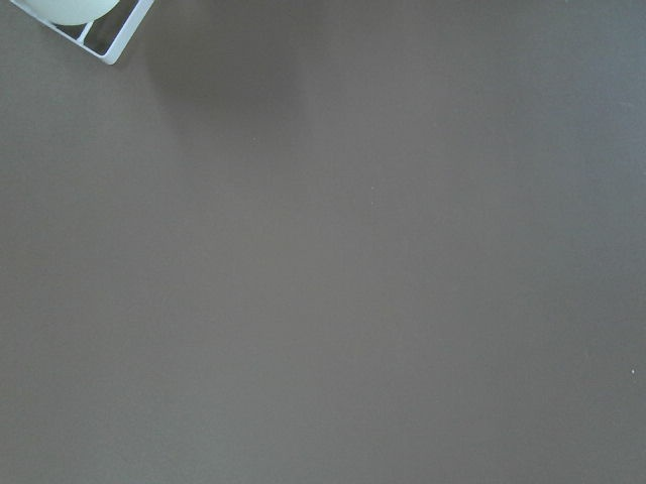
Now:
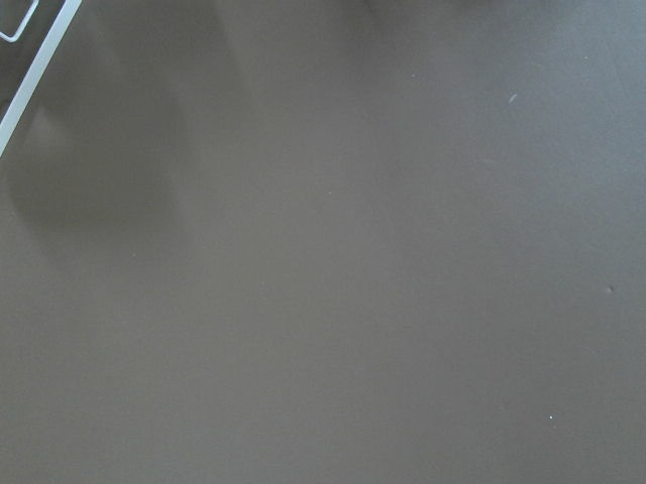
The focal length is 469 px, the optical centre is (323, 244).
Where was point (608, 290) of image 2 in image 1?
out of view
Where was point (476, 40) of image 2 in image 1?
out of view
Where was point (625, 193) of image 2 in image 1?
out of view
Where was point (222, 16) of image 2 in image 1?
out of view
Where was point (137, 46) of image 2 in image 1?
out of view
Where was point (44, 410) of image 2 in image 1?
[68, 313]
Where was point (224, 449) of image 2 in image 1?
[248, 365]
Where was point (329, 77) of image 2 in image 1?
out of view
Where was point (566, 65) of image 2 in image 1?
out of view
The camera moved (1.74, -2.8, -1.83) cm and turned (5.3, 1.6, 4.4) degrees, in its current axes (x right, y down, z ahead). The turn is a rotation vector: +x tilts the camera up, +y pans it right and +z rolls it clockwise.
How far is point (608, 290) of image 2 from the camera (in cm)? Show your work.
Same point in image 1: out of view, so can't triangulate
Estimated depth ~ 35.5 cm
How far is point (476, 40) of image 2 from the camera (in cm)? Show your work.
Same point in image 1: out of view, so can't triangulate
Estimated depth ~ 36.5 cm
